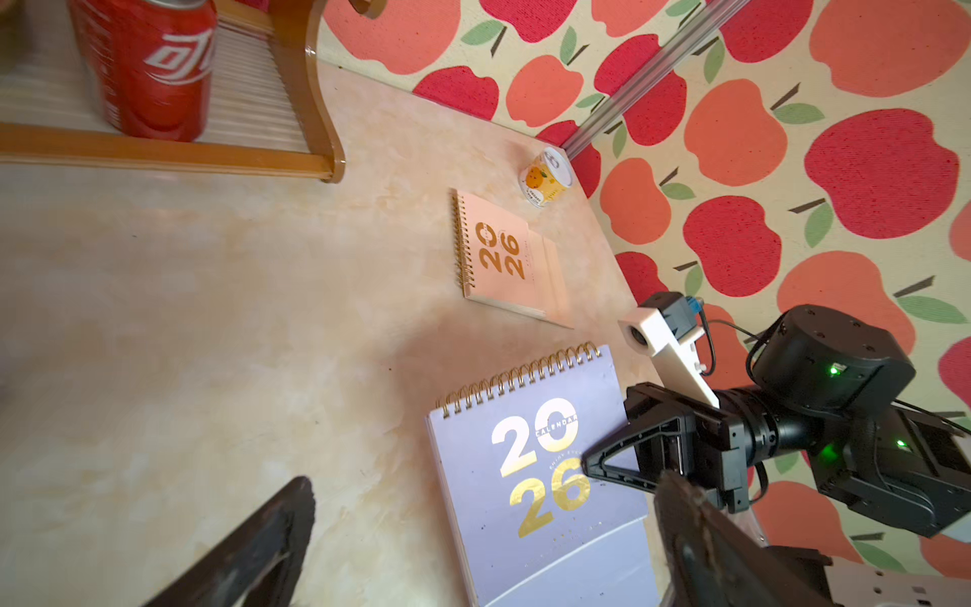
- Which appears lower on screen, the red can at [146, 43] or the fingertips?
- the fingertips
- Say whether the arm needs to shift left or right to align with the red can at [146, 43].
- left
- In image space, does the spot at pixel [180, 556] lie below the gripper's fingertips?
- yes
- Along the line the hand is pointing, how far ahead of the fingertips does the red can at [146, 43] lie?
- 16.7 cm
